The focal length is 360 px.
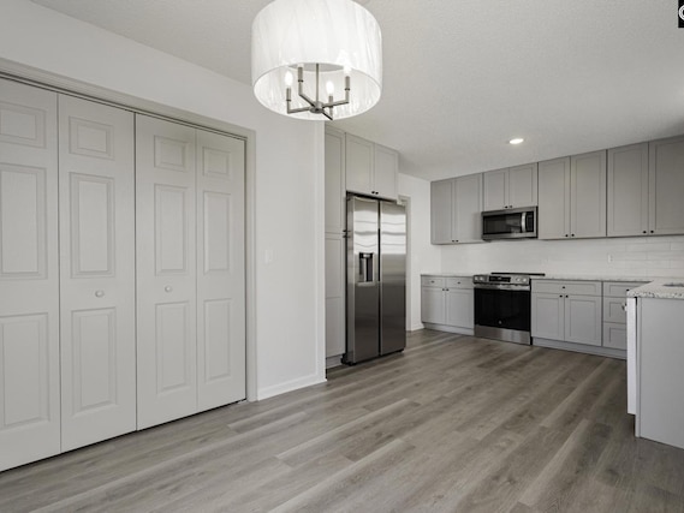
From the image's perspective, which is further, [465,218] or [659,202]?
[465,218]

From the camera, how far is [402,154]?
4.66 metres

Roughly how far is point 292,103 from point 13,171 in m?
1.52

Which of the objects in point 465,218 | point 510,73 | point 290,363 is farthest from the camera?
point 465,218

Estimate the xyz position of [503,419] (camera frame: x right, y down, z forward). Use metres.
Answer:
(1.13, 1.15, 2.51)

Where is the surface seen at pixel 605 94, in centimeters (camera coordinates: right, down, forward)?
(217, -134, 294)

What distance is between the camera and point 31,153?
77.7 inches

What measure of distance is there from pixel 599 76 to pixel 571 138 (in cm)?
152

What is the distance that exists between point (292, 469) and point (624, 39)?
3198mm

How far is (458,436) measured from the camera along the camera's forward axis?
2.28m

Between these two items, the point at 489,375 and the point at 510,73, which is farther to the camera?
the point at 489,375

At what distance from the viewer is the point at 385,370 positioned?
367 cm

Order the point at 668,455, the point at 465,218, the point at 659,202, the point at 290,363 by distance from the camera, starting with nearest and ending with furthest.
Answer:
the point at 668,455
the point at 290,363
the point at 659,202
the point at 465,218

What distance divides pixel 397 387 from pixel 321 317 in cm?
91

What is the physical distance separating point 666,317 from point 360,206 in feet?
8.63

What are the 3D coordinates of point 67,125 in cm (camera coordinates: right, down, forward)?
(-158, -75, 209)

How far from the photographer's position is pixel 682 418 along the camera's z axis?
214 cm

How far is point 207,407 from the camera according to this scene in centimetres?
267

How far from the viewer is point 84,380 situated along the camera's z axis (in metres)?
2.15

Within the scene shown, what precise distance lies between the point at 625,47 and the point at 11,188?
3712 millimetres

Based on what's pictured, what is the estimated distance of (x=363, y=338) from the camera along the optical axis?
3.92 meters

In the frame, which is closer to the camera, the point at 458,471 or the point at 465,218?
the point at 458,471

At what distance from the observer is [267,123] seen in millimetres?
2978
